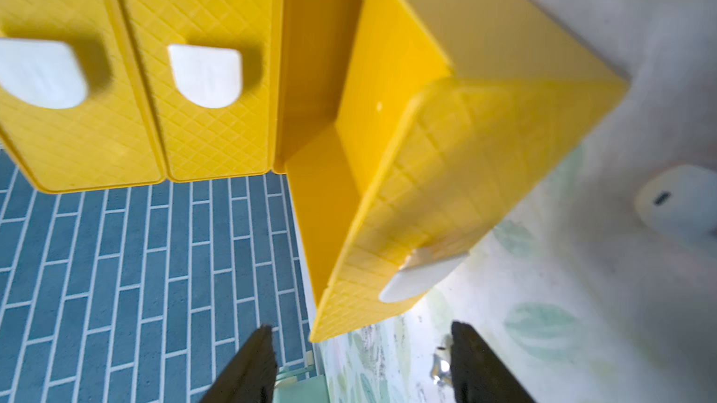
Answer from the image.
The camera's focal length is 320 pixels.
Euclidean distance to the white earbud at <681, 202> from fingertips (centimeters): 9.2
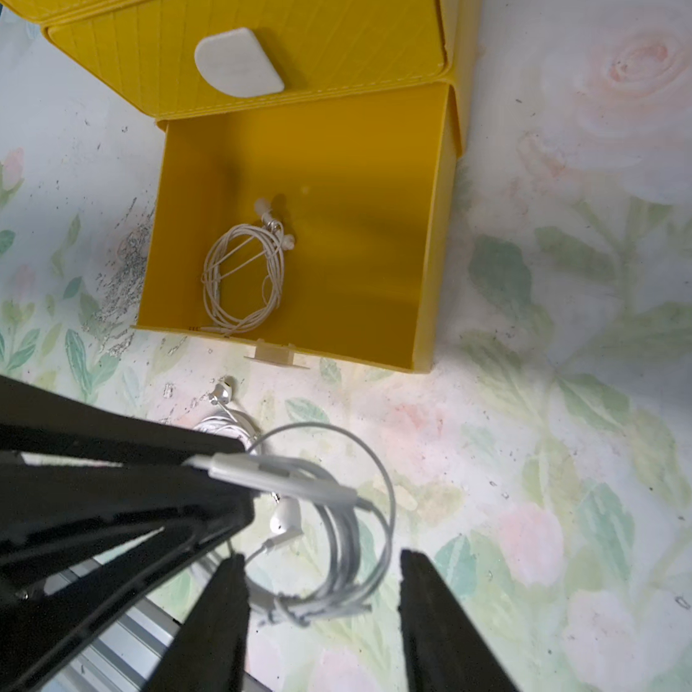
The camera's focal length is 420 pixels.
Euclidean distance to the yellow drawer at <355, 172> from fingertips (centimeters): 24.9
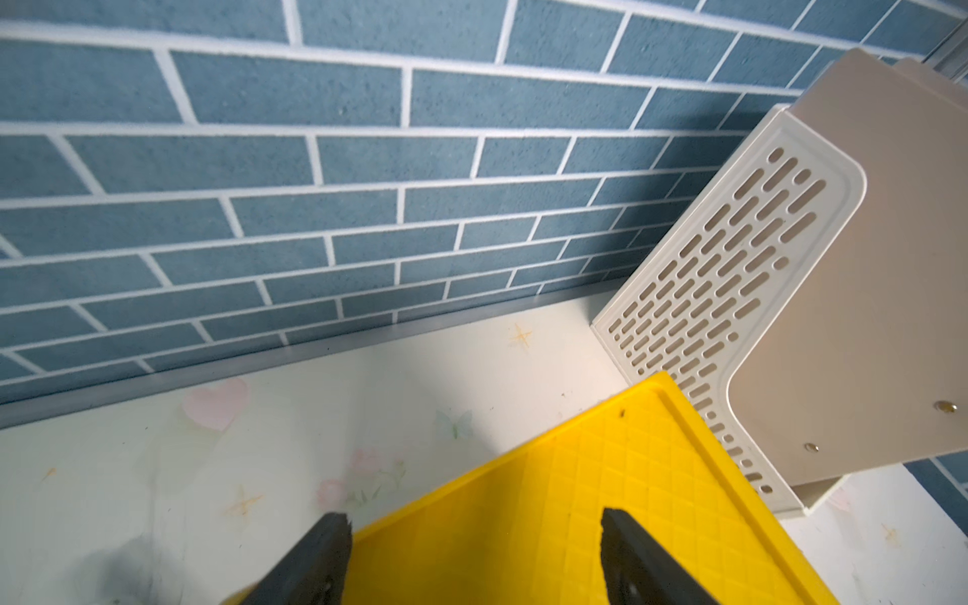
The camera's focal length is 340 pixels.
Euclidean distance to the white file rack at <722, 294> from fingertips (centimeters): 33.3
